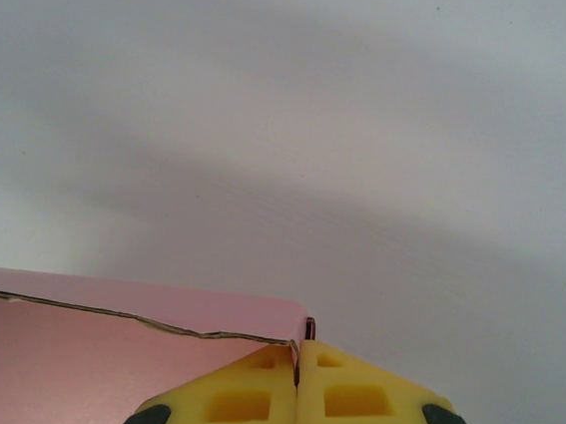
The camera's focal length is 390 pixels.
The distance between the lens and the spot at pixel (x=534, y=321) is 7.5in.
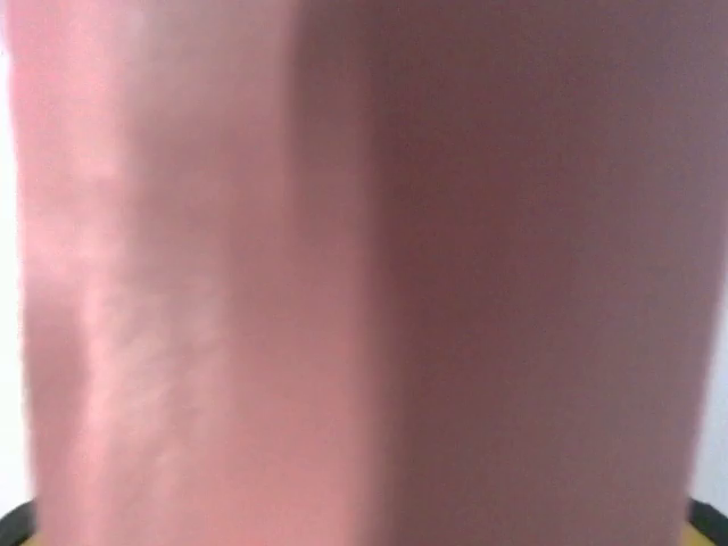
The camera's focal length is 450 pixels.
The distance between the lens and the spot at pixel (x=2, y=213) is 4.4in.
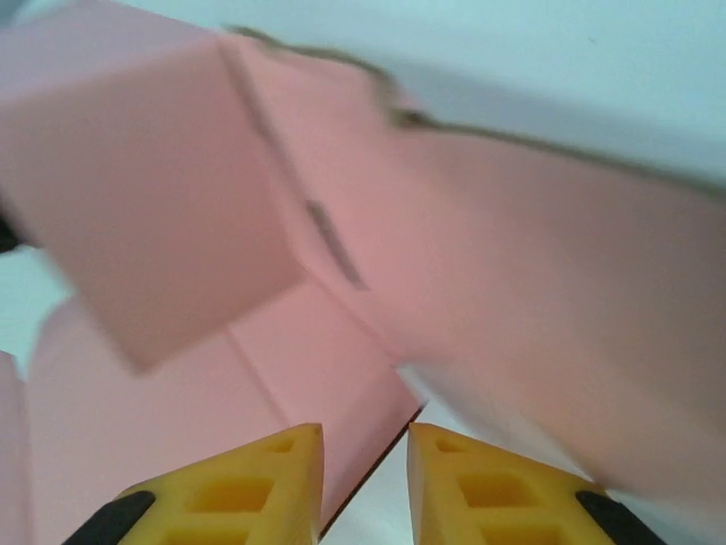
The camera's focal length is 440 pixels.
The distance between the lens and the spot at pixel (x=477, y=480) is 2.8in.
